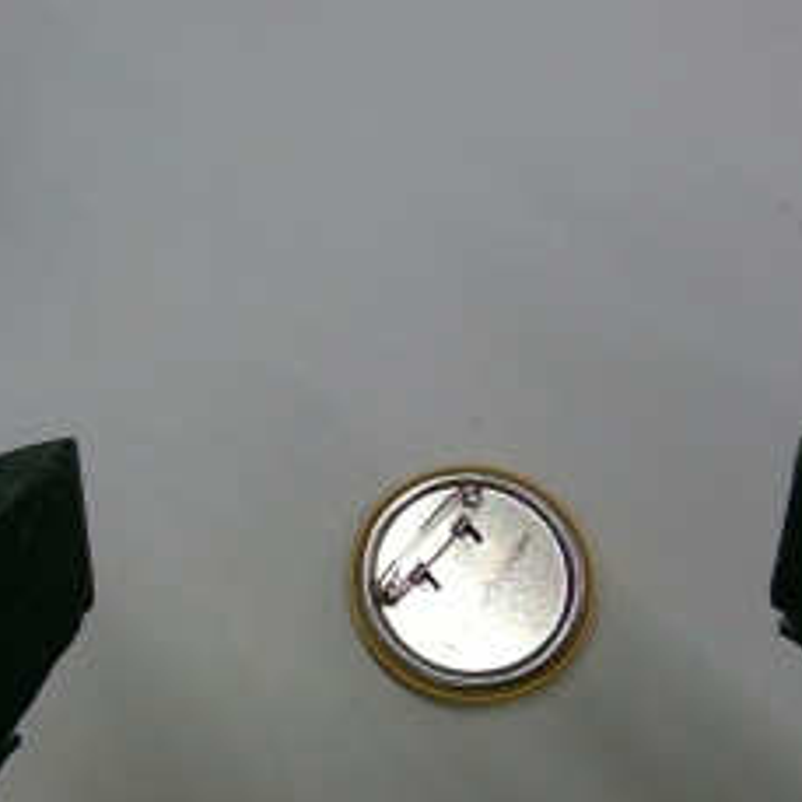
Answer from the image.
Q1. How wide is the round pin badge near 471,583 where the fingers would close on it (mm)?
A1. approximately 42 millimetres

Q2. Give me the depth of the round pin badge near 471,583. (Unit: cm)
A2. approximately 13.6 centimetres

